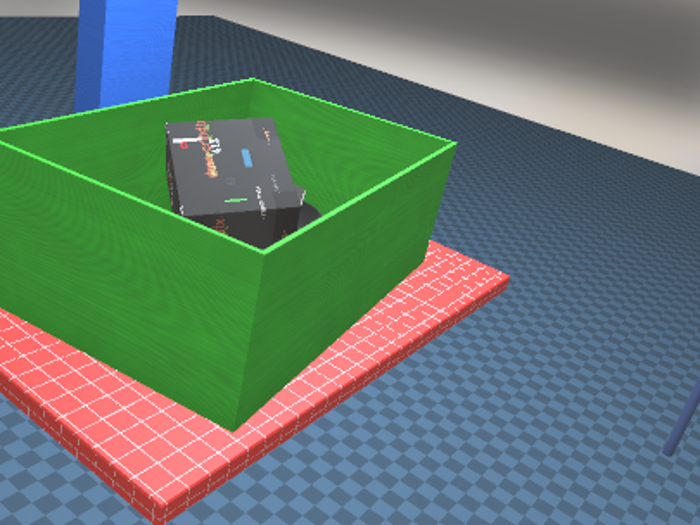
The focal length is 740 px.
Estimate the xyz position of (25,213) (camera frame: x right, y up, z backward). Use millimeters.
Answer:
(-379, 58, -845)

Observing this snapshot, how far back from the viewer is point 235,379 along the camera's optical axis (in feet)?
2.56

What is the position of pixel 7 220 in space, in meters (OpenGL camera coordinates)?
(-0.408, 0.051, -0.862)

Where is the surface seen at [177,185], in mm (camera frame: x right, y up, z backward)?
(-183, 82, -776)

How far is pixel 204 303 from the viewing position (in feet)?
2.52

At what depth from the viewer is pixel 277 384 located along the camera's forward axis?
2.876 ft

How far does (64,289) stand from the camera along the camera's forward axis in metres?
0.85

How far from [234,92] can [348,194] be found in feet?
0.89

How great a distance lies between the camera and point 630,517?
185.8 centimetres

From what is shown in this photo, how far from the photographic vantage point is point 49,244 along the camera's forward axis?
2.766 ft

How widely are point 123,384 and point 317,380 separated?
0.773 feet

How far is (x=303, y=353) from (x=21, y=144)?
436 millimetres

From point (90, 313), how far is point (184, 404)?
0.15 metres

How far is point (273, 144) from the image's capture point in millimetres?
843

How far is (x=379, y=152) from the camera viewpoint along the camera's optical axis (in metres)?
1.28

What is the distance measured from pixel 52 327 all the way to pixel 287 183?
1.137 feet

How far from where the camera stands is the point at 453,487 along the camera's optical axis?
180.9 centimetres
